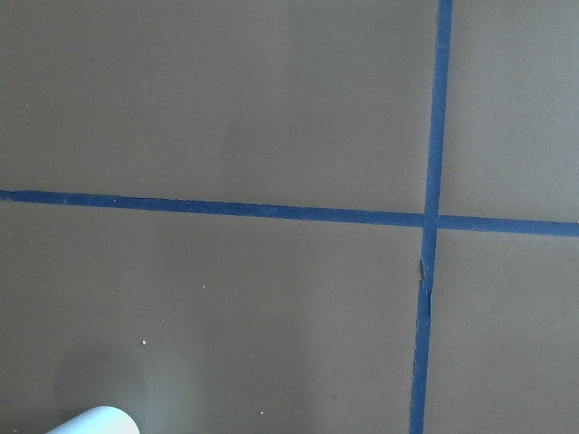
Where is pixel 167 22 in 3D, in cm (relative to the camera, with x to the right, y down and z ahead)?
(-9.7, -15.2, 32.9)

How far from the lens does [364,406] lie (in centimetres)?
31.8

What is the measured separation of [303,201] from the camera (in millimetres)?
321

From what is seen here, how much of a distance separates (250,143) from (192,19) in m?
0.11

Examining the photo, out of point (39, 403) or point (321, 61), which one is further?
point (39, 403)

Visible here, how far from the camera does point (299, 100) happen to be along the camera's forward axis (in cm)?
32.0

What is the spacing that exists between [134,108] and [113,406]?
0.783 ft

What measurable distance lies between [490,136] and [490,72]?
0.05 m

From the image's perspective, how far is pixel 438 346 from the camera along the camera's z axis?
12.32 inches

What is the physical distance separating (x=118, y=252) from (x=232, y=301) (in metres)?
0.10

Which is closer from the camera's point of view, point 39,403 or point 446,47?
point 446,47

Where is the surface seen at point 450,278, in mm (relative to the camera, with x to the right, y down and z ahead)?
(119, 47, 312)

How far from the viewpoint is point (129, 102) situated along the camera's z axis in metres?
0.33

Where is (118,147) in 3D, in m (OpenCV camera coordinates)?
(-0.137, -0.054, 0.333)

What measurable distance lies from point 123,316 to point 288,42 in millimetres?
251

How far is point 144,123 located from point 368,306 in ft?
0.74

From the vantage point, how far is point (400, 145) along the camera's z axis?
0.31 m

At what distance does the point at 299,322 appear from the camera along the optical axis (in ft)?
1.05

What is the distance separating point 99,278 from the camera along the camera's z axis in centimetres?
33.5

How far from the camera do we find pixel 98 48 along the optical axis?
0.33m
